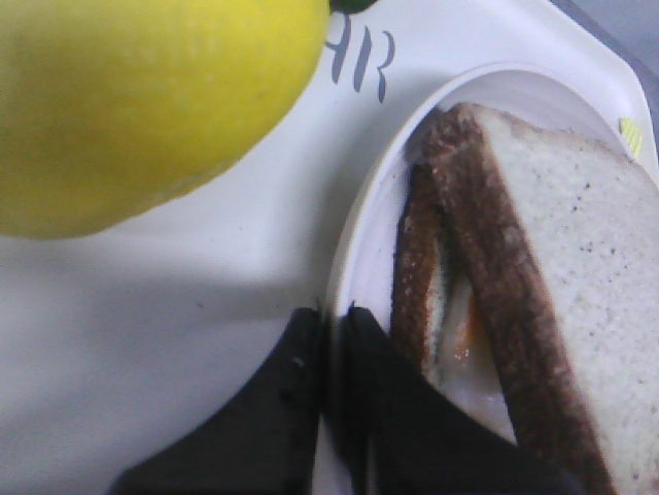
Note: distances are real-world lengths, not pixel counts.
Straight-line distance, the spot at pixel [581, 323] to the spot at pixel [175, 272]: 11 cm.
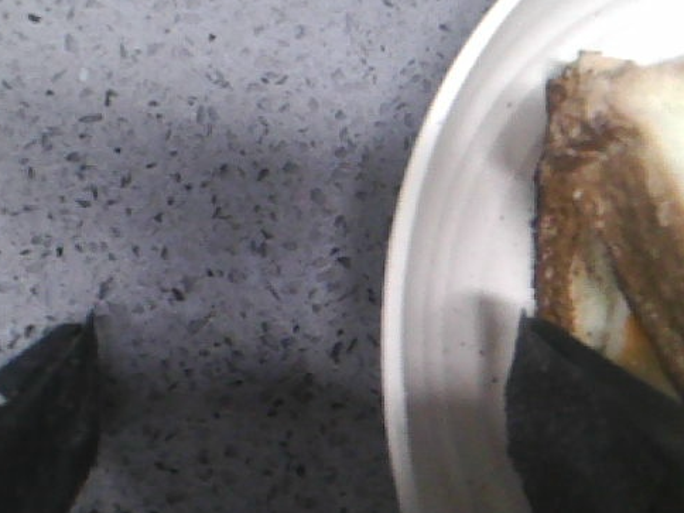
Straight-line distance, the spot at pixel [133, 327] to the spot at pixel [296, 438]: 4 cm.
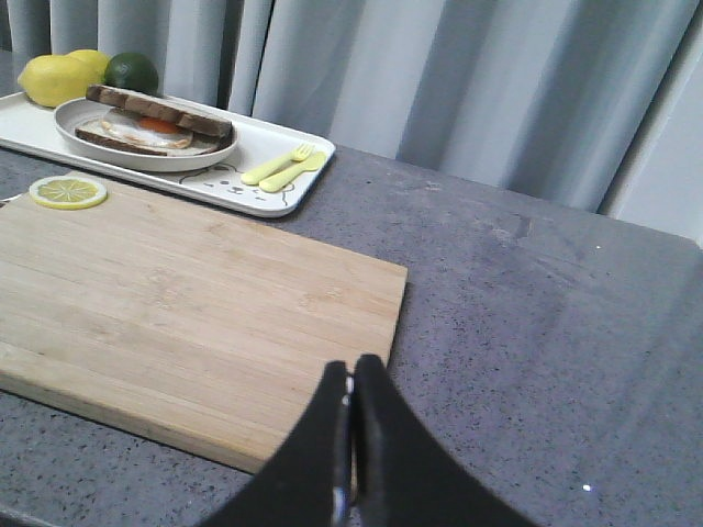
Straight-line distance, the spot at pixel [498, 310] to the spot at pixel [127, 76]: 54 cm.
